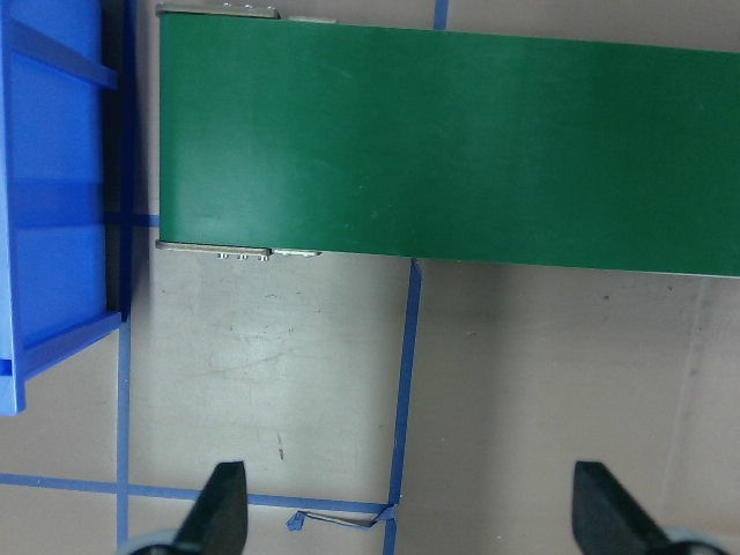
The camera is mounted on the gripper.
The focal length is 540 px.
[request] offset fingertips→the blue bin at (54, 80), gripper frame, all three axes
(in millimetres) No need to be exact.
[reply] 223 mm to the left; 166 mm up; 209 mm forward.
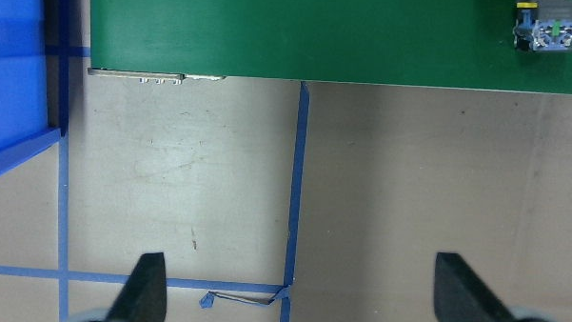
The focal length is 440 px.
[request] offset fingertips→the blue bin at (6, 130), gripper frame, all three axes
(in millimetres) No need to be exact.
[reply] 232 mm to the left; 12 mm up; 205 mm forward.
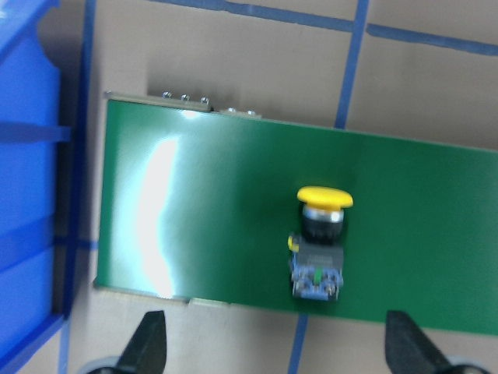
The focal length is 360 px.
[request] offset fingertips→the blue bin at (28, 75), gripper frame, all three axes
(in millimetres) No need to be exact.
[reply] 186 mm to the left; 130 mm up; 132 mm forward.
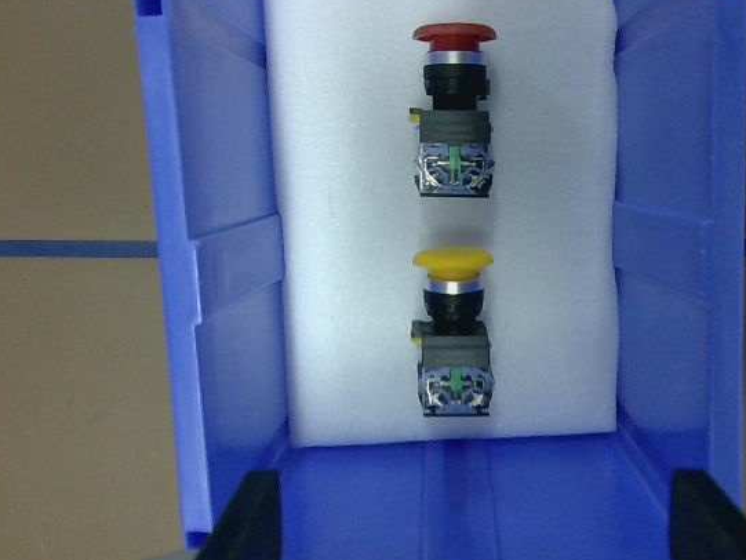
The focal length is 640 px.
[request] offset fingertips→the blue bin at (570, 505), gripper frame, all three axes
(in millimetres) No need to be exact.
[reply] 45 mm to the right; 61 mm down; 102 mm forward.
